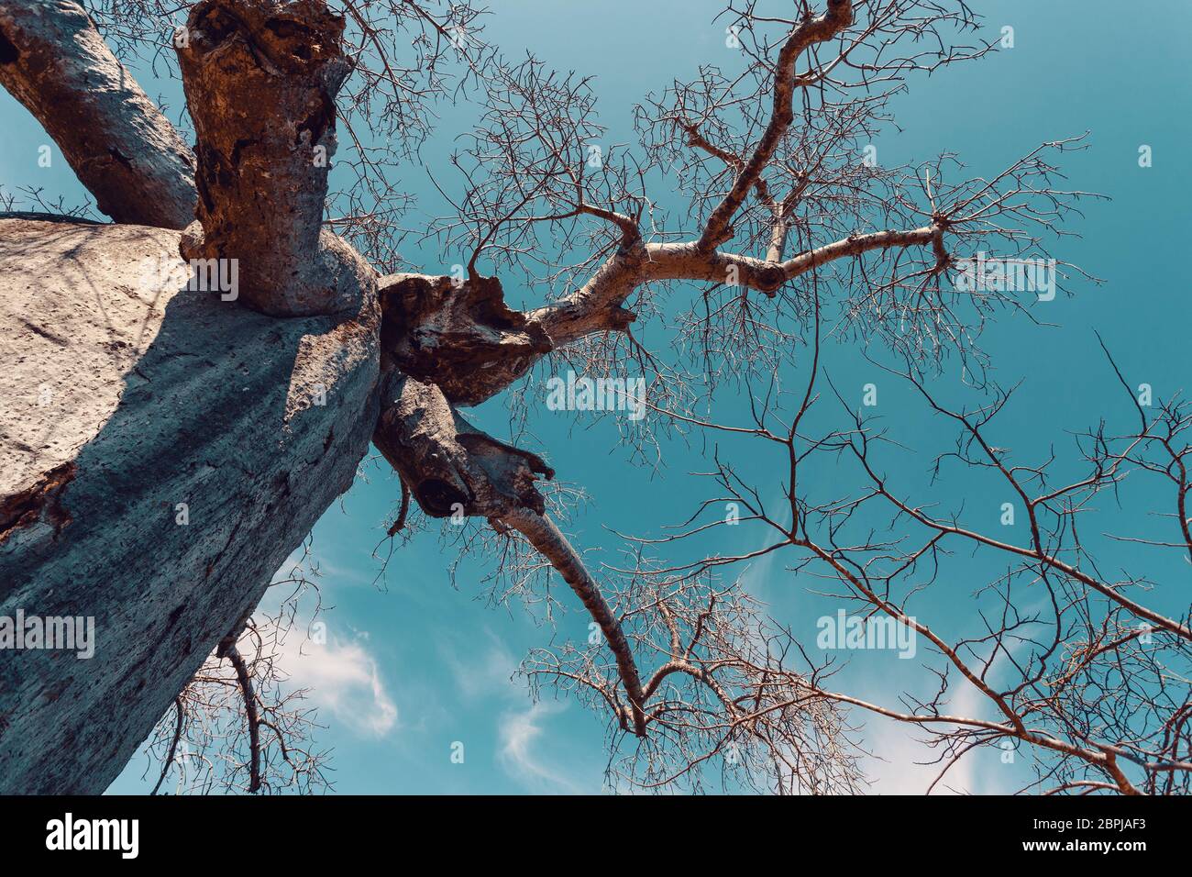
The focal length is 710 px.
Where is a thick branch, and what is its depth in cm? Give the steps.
Location: (700, 269)
Edges: (528, 316), (940, 229)
Apparent size = sqrt((940 - 528)**2 + (316 - 229)**2) = 421 px
Real size ~ 230.0 cm
Depth = focal length * real size / apparent size = 710 * 230.0 / 421 = 387.9 cm
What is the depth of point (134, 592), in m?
1.68
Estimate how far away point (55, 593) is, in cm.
155.2
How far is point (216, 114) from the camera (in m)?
2.00
